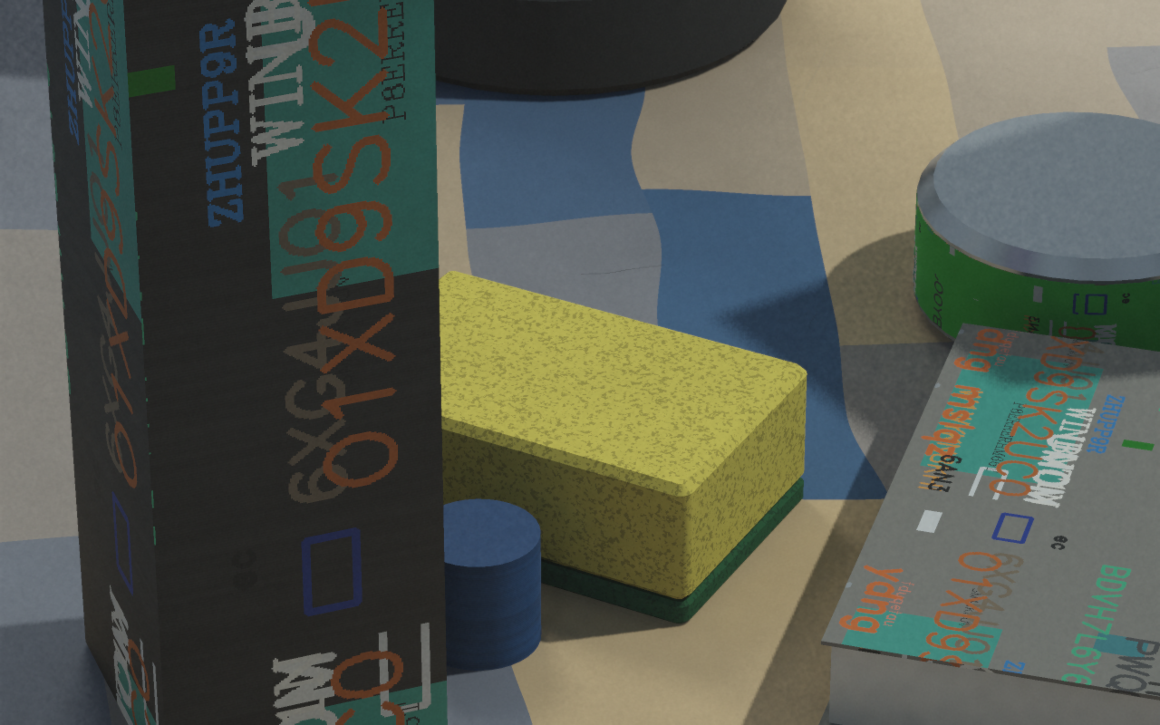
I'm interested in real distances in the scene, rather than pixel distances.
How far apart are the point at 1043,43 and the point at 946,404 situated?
0.787ft

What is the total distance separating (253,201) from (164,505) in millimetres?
71

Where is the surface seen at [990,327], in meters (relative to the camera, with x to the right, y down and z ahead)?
(0.100, -0.008, 1.126)

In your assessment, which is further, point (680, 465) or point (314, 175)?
point (680, 465)

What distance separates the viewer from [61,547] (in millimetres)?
1085

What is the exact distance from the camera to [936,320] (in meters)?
1.163

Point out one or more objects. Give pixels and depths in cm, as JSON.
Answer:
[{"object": "sponge", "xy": [617, 441], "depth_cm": 105.5}]

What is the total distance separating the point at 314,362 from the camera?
37.60 inches

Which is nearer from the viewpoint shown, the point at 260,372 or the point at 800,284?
the point at 260,372

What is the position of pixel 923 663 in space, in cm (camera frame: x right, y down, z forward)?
(7.5, 6.6, 100.7)

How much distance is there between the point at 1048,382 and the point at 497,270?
0.165 meters

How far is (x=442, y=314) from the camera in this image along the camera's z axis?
110.5 centimetres

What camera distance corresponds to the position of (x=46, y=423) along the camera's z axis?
3.716ft

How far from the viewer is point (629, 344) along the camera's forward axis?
1092 millimetres

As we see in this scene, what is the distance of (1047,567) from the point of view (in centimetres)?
103.5

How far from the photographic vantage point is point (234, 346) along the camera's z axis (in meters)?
0.946

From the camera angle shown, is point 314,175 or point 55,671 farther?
point 55,671
